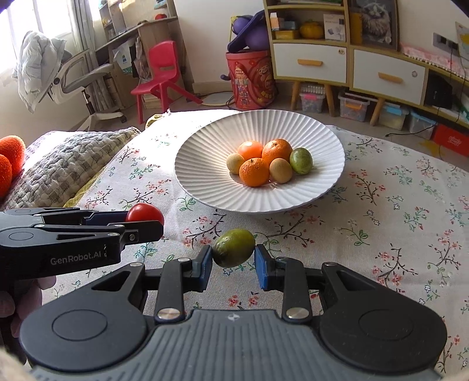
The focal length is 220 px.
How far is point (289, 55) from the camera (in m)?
0.86
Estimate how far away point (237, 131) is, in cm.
32.1
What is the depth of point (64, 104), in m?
1.34
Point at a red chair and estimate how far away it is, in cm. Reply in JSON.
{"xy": [162, 76], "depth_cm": 121.1}
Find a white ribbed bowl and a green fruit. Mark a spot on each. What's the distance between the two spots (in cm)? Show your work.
White ribbed bowl: at (204, 181), depth ≈ 25.1 cm
Green fruit: at (234, 247), depth ≈ 13.6 cm
Difference in the image plane ≈ 6.1 cm
Depth difference = 25.1 - 13.6 = 11.5 cm
Straight-line distance = √(difference in the image plane² + depth difference²) = √(6.1² + 11.5²) = 13.0 cm
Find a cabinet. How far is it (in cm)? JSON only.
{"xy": [342, 67], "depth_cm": 77.3}
